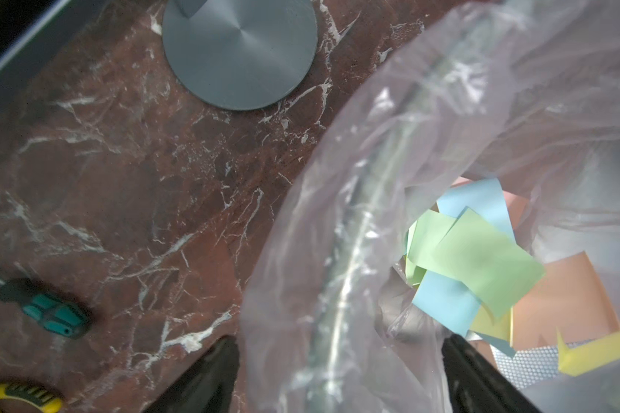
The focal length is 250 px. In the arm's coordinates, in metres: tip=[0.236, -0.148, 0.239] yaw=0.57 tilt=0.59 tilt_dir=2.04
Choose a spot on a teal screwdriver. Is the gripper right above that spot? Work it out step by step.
Teal screwdriver: pixel (57, 314)
Going straight down, the gripper lands at: (327, 266)
Error right in the picture ≈ -0.300 m
Error up in the picture ≈ -0.043 m
Picture right, in the arm's axes = (cos(yaw), sin(yaw)) = (cos(0.57), sin(0.57)) = (0.842, 0.540)
Picture up, in the arm's axes = (-sin(yaw), cos(yaw)) = (-0.540, 0.842)
Move = error right × picture right + error up × picture up = -0.300 × (0.842, 0.540) + (-0.043) × (-0.540, 0.842) = (-0.229, -0.198) m
New position = tip + move = (0.236, -0.148) + (-0.229, -0.198) = (0.007, -0.346) m
Distance to move = √((-0.229)² + (-0.198)²) = 0.303 m
Lined up (within 0.02 m)? 0.303 ≥ 0.02, so no
